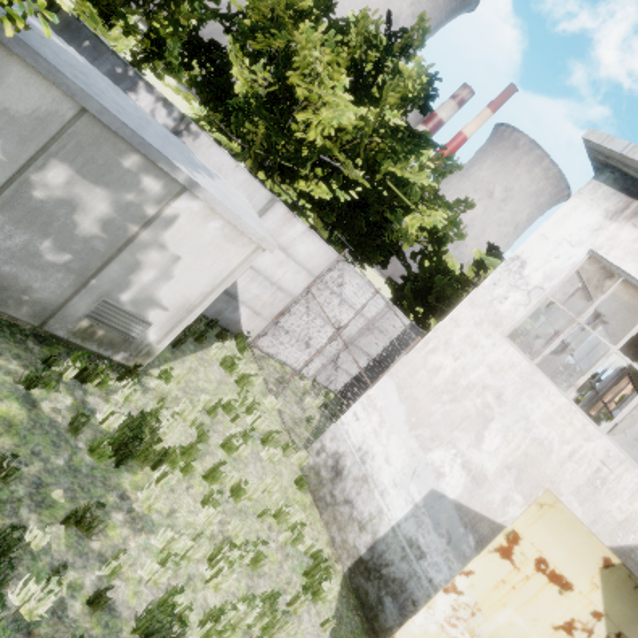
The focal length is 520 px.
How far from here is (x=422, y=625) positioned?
23.4ft

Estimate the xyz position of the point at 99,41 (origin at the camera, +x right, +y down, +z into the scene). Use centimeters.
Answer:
(-406, -525, 991)

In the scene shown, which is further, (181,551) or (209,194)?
(209,194)

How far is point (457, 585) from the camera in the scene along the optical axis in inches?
276

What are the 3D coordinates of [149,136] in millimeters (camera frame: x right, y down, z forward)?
(-2501, -2784, 7993)

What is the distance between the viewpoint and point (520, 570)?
693 cm

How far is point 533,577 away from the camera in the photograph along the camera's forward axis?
22.8 feet

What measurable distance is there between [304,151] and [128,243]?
23.4 ft

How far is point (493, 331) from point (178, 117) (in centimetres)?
815

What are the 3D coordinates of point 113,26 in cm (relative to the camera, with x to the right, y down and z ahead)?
(-647, -942, 1678)

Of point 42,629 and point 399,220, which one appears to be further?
point 399,220

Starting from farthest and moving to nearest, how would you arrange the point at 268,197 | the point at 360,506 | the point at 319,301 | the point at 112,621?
1. the point at 319,301
2. the point at 268,197
3. the point at 360,506
4. the point at 112,621

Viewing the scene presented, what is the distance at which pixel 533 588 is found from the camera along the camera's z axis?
22.9 feet

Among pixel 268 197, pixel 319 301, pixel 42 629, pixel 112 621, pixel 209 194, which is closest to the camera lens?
pixel 42 629

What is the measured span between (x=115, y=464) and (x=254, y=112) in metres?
8.24

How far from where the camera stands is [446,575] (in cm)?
933

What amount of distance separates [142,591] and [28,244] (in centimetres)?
492

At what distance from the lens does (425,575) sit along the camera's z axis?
9.57 meters

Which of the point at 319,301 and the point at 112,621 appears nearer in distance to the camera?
the point at 112,621

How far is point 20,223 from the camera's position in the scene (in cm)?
785

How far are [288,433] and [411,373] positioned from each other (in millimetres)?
3614

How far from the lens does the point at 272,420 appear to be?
1322 cm

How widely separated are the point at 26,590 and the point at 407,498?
6.56 meters
